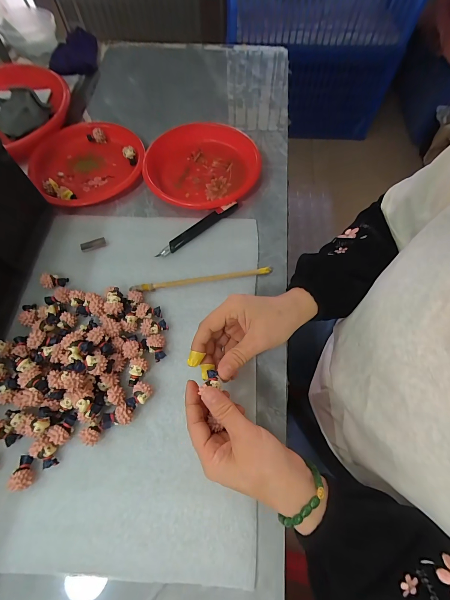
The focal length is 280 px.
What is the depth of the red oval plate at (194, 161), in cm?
43.6
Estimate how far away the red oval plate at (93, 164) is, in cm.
45.7
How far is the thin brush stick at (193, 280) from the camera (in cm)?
36.6
